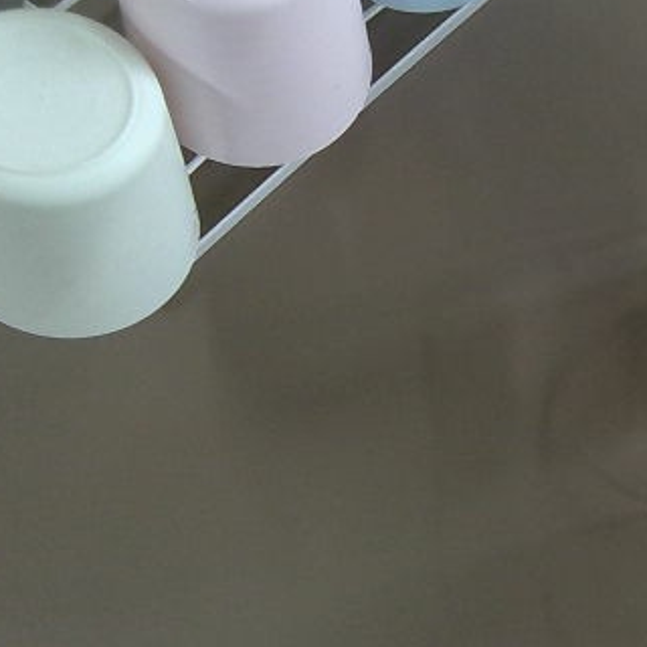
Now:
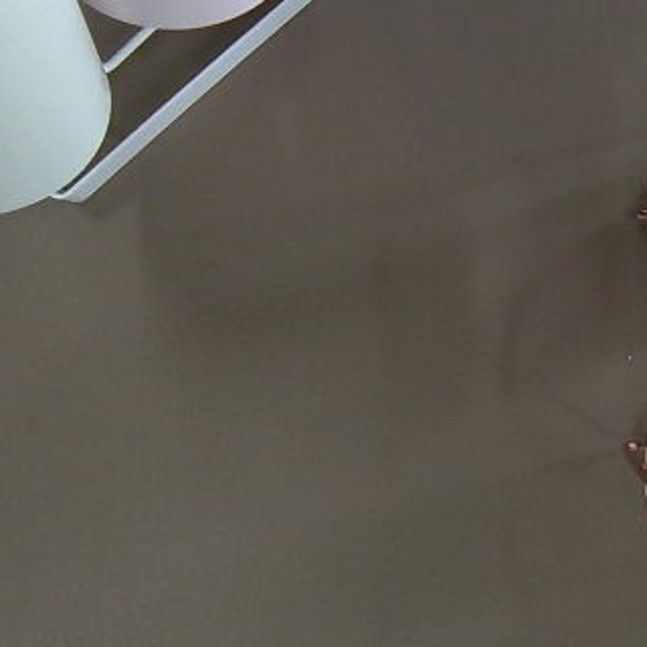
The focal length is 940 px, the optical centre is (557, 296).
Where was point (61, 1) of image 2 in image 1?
[174, 160]
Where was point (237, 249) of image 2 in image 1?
[299, 338]
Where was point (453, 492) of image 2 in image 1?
[498, 554]
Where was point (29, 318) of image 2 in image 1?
[109, 404]
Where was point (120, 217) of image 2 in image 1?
[191, 311]
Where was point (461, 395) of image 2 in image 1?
[504, 466]
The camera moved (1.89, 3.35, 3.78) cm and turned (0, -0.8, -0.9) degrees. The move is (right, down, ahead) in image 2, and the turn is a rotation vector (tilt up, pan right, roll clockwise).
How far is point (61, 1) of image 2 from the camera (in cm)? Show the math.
Match in image 1: (174, 160)
Lens distortion: small
Corrected for the turn = (174, 160) rotated by (0, 0.8, 0.9) degrees = (191, 155)
Parallax in y = 155 − 1 = 154 px
Pixels from centre = 155 − 296 = -141 px
Depth = (focal length × move down − pixels from centre × move ahead) / parallax = (940 × 3.35 − (-141) × 3.78) / 154 = (3149 − (-532.98)) / 154 = 3681.98 / 154 = 23.9 cm
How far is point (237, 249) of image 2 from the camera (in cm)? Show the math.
Match in image 1: (299, 338)
Lens distortion: small
Corrected for the turn = (299, 338) rotated by (0, 0.8, 0.9) degrees = (312, 334)
Parallax in y = 334 − 249 = 85 px
Pixels from centre = 334 − 296 = 38 px
Depth = (focal length × move down − pixels from centre × move ahead) / parallax = (940 × 3.35 − 38 × 3.78) / 85 = (3149 − 143.64) / 85 = 3005.36 / 85 = 35.4 cm
